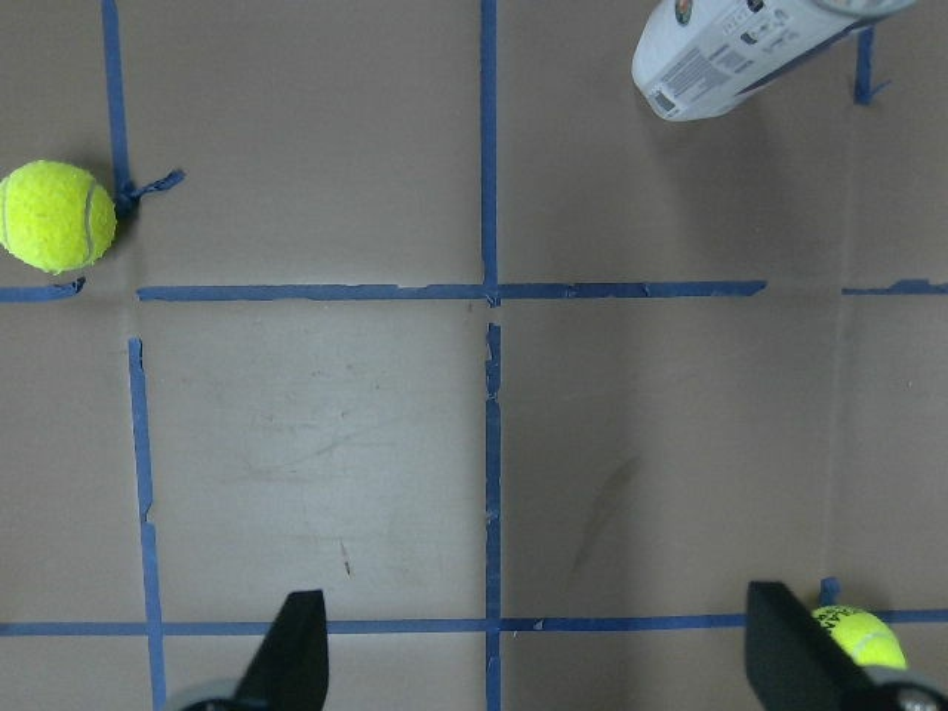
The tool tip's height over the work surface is 12.2 inches.
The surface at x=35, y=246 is 2.1 inches above the work surface.
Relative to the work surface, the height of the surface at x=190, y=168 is 0.0 inches.
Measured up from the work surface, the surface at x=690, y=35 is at 3.5 inches.
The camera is 18.1 inches above the work surface.
